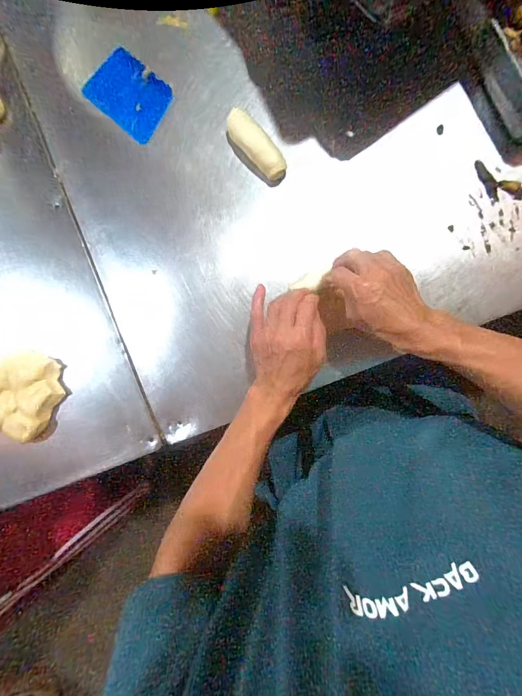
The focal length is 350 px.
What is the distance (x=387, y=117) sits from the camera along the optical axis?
0.479 meters

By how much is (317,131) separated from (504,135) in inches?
9.74

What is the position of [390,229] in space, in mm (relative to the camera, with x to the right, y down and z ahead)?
(178, -164, 479)

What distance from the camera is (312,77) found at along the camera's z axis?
480 mm

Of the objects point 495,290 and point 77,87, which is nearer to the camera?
point 495,290

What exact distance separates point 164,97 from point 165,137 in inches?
2.30

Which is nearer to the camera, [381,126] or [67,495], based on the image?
[381,126]

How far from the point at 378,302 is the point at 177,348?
0.305m

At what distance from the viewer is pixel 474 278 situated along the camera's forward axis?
468mm

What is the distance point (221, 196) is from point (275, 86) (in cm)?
16.8

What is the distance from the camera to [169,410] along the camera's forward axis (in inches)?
20.85

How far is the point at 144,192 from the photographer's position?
0.522 meters

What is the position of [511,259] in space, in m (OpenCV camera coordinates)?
(0.330, -0.116, 0.459)

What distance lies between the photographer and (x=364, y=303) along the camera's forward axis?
36.5cm

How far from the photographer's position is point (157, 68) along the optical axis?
0.513 metres

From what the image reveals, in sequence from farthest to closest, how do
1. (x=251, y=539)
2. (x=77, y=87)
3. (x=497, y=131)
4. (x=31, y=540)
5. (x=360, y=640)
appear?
(x=31, y=540), (x=77, y=87), (x=497, y=131), (x=251, y=539), (x=360, y=640)

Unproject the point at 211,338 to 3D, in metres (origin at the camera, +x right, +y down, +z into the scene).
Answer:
(-0.074, -0.014, 0.517)

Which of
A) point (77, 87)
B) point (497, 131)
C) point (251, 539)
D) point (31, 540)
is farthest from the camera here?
point (31, 540)

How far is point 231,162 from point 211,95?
0.103m

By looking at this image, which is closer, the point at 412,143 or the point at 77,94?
the point at 412,143

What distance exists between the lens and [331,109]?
1.591 feet

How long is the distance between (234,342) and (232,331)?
0.055 ft

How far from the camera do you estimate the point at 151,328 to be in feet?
1.738
